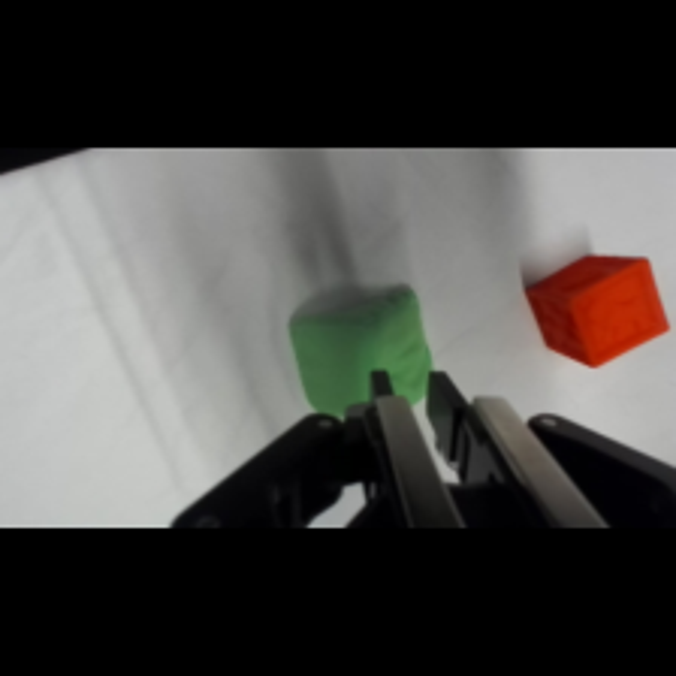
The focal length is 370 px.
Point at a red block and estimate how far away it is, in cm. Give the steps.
Position in the image: (596, 312)
Endpoints: (577, 262), (621, 351)
Span in pixels = √((621 − 577)² + (351 − 262)²) = 99 px
True span ≈ 7.1 cm
Depth = focal length × true span / span in pixels = 370 × 7.1 / 99 = 26.5 cm
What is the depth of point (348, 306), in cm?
27.9
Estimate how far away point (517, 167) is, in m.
0.264
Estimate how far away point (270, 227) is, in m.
0.261
